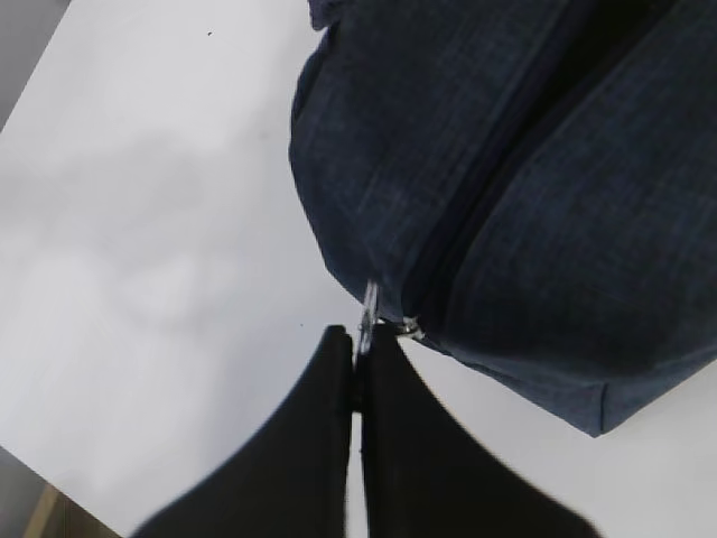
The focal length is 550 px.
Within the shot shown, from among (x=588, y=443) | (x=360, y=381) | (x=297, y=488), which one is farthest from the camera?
(x=588, y=443)

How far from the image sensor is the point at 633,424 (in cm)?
25.8

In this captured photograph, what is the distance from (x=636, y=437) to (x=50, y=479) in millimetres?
392

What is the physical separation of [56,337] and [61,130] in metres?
0.221

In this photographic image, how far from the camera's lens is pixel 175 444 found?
0.366 metres

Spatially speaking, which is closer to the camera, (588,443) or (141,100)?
(588,443)

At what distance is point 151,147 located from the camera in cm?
47.8

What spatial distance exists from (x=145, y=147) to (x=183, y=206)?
0.086 m

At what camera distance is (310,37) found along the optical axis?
1.426ft

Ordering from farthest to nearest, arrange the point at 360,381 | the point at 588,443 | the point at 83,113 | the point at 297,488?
the point at 83,113 → the point at 588,443 → the point at 360,381 → the point at 297,488

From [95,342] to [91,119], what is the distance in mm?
229

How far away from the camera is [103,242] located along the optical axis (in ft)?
1.525

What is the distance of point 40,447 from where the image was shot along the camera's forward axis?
0.419 m

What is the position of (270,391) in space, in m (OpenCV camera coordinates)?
(-0.057, 0.090, 0.347)

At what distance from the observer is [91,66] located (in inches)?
22.28

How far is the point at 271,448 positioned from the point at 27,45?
77.8 centimetres

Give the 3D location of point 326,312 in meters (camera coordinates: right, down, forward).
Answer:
(-0.022, 0.040, 0.347)

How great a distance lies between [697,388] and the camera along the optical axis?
251 mm

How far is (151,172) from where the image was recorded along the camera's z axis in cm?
46.7

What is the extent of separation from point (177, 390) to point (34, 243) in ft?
0.783

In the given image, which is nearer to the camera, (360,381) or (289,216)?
(360,381)

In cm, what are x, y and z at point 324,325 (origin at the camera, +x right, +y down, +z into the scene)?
(-2.3, 4.8, 34.4)

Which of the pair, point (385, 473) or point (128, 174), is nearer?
point (385, 473)
